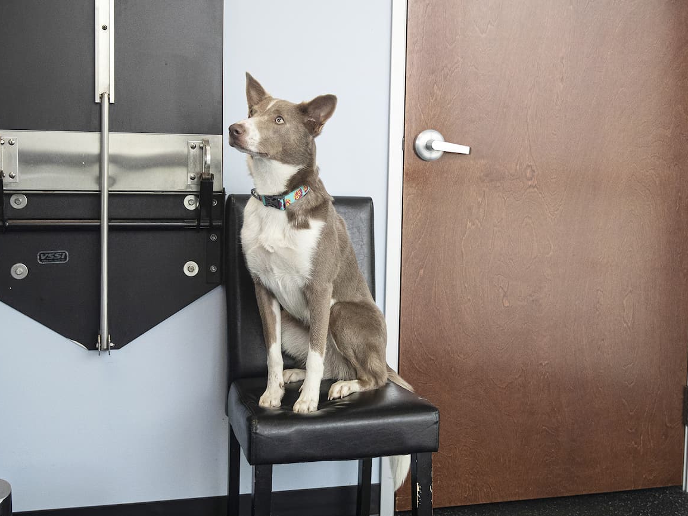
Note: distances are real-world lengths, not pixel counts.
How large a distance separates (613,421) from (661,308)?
1.46 feet

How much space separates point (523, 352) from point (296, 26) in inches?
51.9

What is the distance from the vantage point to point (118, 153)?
1.98 meters

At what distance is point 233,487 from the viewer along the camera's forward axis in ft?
6.70

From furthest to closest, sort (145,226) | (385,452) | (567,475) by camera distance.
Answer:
(567,475), (145,226), (385,452)

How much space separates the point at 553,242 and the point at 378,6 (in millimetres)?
980

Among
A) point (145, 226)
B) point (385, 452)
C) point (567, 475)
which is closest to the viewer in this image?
point (385, 452)

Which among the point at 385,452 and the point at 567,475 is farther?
the point at 567,475

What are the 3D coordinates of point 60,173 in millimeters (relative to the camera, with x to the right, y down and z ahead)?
(-808, -240, 1936)

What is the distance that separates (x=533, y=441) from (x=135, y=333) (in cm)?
141

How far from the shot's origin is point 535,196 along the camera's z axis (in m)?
2.32

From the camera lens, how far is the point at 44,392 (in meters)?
2.01

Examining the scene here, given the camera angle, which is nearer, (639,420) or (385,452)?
(385,452)

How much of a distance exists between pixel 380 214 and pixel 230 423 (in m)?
0.81

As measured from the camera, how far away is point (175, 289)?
2.05 metres

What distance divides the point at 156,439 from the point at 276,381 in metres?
0.61

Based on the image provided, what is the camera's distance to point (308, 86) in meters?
2.11

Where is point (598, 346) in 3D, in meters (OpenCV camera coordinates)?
(0.91, 0.32, 2.43)

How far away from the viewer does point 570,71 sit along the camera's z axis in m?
2.30

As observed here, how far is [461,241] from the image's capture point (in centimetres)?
227

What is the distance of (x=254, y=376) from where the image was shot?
198cm

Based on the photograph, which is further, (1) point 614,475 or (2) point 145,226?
(1) point 614,475

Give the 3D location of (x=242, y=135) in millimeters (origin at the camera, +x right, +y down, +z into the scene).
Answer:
(-234, -283, 1570)
